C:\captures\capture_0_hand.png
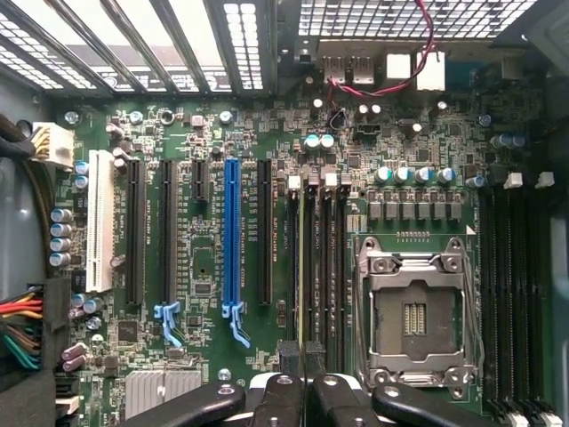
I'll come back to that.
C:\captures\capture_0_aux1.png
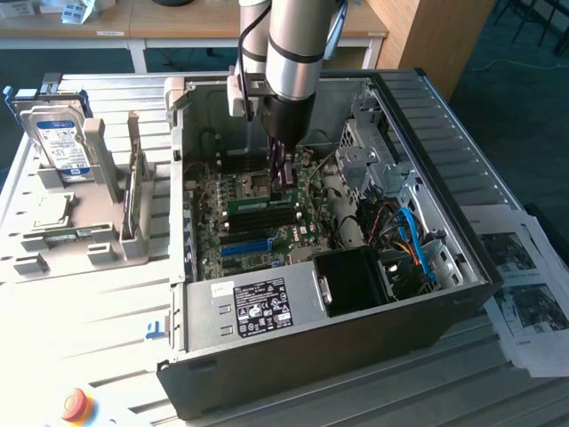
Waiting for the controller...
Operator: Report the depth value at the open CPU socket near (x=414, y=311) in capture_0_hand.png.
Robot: 8.7in
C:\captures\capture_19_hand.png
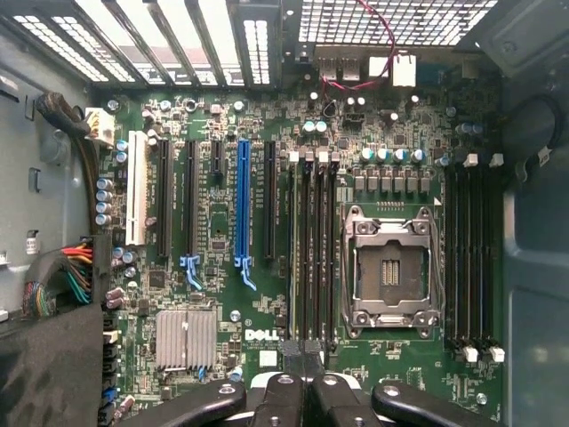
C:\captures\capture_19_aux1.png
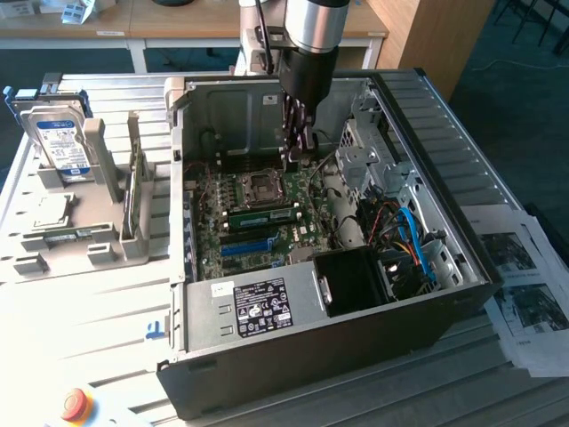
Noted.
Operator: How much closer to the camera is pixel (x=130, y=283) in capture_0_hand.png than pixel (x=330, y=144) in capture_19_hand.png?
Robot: 2.7in
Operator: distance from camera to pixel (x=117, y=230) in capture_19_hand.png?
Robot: 10.7in
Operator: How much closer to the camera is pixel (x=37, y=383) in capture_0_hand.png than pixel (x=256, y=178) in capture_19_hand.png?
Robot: 3.8in
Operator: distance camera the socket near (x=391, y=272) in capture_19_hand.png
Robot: 10.9in
